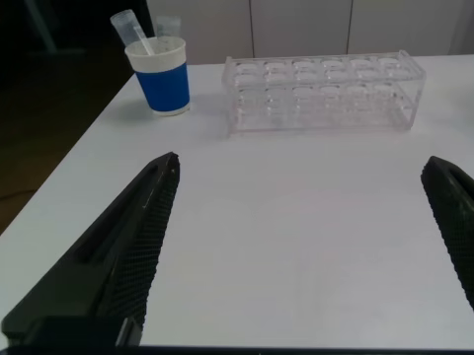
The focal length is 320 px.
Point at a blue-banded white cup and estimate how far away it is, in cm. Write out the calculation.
Location: (159, 68)
Edges: (154, 37), (160, 114)
Span in pixels = sqrt((160 - 154)^2 + (114 - 37)^2) = 77 px
True span ≈ 10.4 cm
Distance = focal length * true span / span in pixels = 320 * 10.4 / 77 = 43.2 cm
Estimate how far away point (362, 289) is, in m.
0.247
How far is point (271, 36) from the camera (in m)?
1.336
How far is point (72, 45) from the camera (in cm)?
305.7
